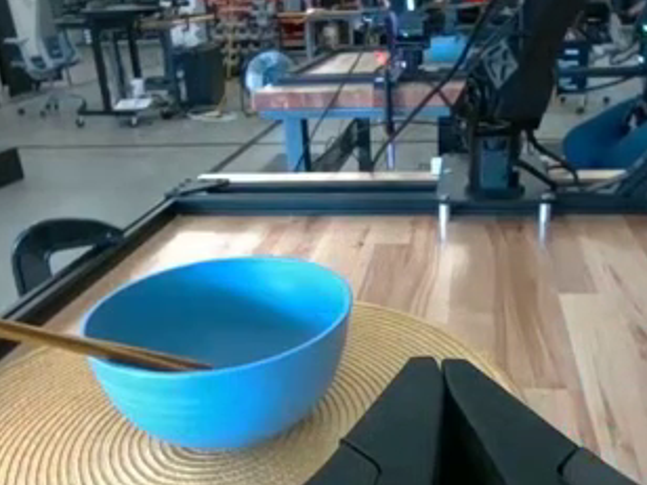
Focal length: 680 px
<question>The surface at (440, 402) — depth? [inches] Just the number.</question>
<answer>3.4</answer>
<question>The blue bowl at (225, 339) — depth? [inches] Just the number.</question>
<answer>18.5</answer>
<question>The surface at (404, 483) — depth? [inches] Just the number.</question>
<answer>2.5</answer>
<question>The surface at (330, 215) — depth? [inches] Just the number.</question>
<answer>32.1</answer>
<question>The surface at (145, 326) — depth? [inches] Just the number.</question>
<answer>17.4</answer>
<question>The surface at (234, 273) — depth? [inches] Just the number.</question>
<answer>18.9</answer>
